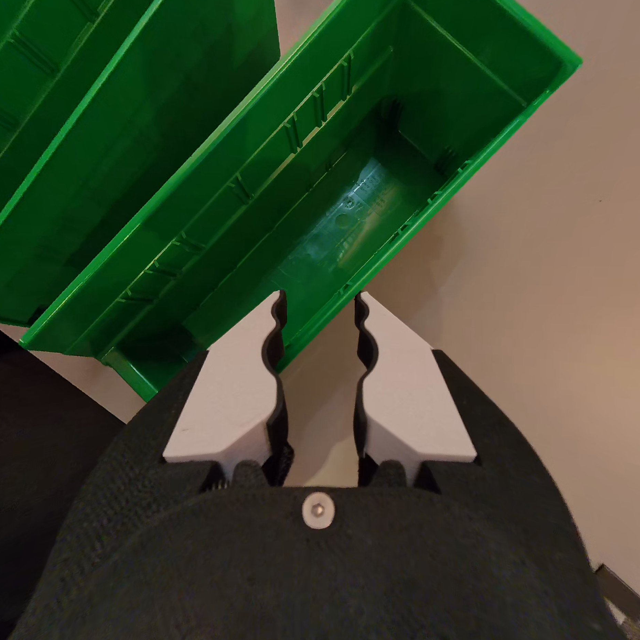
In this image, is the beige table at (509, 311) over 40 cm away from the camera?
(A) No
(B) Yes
A
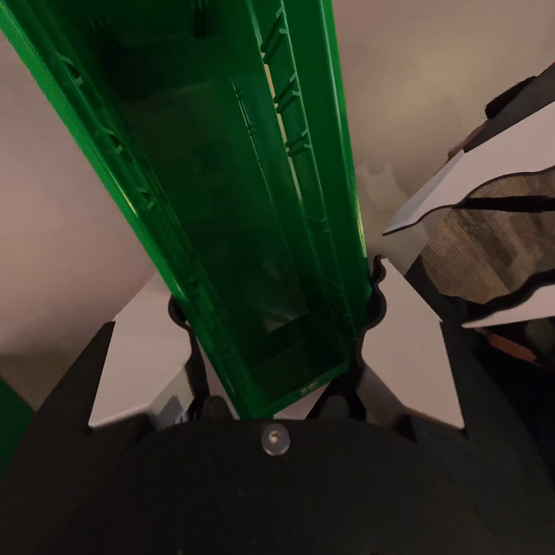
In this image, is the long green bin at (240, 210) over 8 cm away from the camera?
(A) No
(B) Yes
B
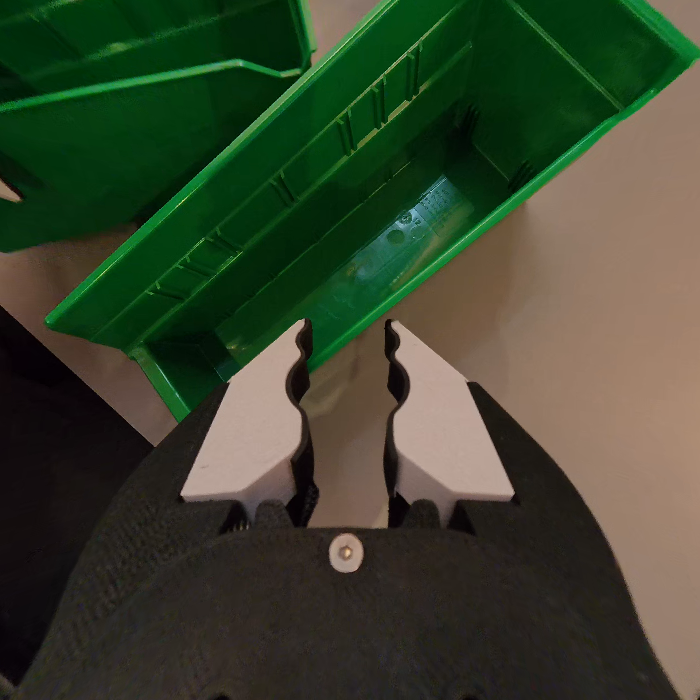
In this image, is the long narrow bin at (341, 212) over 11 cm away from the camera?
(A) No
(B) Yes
B
